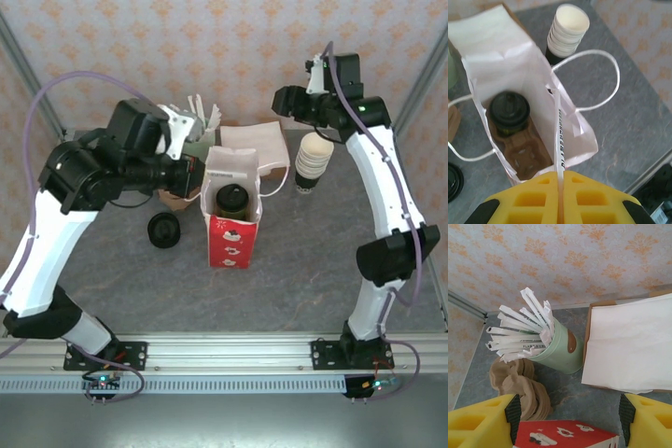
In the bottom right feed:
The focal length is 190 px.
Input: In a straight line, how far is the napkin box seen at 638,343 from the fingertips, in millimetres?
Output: 341 millimetres
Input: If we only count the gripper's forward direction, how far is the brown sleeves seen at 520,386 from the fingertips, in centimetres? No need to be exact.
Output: 28 centimetres
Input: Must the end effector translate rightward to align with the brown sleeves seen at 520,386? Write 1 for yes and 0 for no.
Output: 0
